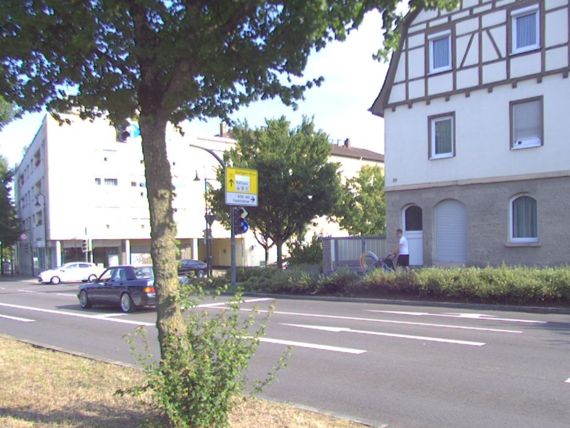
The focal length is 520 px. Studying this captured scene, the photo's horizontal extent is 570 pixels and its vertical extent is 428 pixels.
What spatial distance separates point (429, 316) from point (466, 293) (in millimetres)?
2422

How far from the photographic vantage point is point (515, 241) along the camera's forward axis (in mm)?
16809

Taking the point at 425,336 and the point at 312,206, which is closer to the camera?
the point at 425,336

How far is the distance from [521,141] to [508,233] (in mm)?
2947

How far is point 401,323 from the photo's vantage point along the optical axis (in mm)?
11500

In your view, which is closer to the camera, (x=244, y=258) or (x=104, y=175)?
(x=104, y=175)

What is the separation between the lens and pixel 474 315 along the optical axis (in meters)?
12.6

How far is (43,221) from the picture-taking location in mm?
48082

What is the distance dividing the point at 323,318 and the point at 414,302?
3.81 meters

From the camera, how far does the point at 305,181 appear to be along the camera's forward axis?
25.7m

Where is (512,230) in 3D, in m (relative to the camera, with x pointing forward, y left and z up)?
(16.89, -7.59, -0.53)

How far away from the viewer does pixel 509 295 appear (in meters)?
13.4

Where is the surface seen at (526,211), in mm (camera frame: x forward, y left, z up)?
(16730, -7957, 92)

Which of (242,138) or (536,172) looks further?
(536,172)

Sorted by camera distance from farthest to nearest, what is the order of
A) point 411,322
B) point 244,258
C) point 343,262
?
point 244,258 > point 343,262 > point 411,322

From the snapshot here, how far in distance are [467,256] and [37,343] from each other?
44.7ft

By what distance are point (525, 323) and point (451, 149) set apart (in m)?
9.16

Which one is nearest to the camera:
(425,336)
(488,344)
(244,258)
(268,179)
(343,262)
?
(488,344)

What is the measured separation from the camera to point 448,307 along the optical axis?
14.3 meters

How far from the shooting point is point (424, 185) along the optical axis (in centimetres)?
1882

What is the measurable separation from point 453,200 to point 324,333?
390 inches

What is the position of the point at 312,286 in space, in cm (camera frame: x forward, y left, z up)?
(1829, -99, -250)

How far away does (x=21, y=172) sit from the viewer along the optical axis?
218 ft
